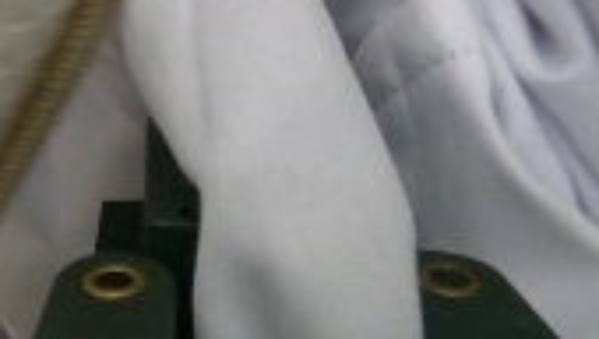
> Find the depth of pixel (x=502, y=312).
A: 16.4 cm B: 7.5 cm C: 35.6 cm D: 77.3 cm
B
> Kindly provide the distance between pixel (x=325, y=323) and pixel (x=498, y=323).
1.6 cm
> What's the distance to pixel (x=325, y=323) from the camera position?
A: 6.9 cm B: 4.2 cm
A
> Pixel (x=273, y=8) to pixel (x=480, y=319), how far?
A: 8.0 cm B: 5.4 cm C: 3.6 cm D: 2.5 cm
C
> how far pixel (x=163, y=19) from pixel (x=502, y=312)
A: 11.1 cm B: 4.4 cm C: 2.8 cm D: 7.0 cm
B
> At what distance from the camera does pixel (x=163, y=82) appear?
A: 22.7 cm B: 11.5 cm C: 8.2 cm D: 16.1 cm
C
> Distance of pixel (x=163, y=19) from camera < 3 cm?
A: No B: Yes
A
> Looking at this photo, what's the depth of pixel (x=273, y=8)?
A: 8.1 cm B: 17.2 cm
A
